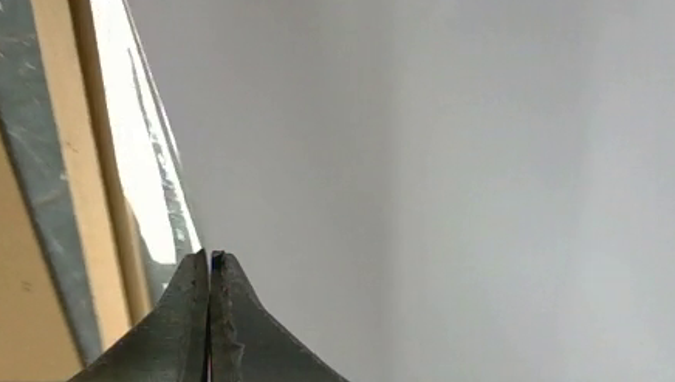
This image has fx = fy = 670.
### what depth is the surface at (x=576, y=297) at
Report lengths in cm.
~28.0 cm

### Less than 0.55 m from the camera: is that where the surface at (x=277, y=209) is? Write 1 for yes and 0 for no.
1

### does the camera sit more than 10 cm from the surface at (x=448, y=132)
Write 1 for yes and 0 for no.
1

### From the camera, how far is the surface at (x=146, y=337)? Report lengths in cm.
~9.1 cm

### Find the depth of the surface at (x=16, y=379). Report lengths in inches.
~12.4 in

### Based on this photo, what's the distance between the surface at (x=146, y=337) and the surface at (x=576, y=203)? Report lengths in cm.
~20.8 cm

